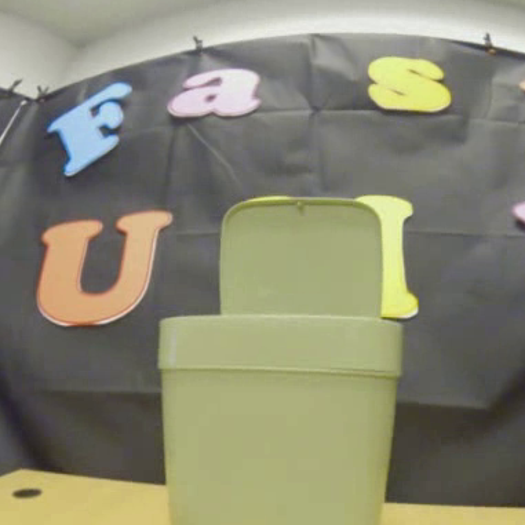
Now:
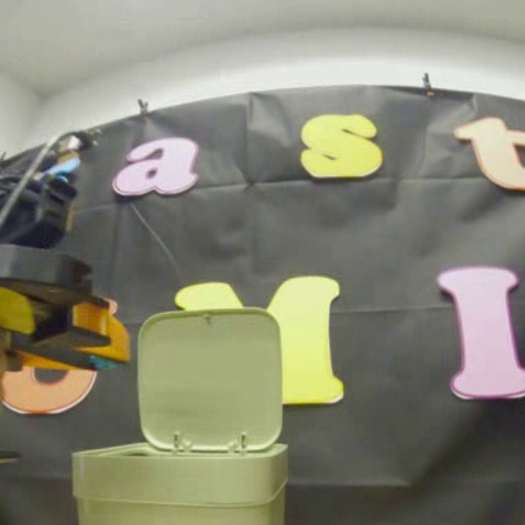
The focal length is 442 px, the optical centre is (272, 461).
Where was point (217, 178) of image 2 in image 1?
[280, 104]
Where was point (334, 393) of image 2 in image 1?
[408, 308]
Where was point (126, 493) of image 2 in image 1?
[229, 360]
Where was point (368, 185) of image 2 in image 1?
[438, 120]
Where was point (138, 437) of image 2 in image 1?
hidden
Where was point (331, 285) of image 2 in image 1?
[404, 206]
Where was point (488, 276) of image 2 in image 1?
out of view
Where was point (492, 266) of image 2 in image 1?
out of view
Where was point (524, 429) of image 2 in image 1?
out of view
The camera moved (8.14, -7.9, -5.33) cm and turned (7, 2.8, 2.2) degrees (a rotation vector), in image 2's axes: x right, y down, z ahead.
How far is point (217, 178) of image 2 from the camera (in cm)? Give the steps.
Same point in image 1: (280, 104)
Lens distortion: too large to triangulate
Depth ≈ 84.1 cm
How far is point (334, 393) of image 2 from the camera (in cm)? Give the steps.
Same point in image 1: (408, 308)
Lens distortion: too large to triangulate
Depth ≈ 82.0 cm
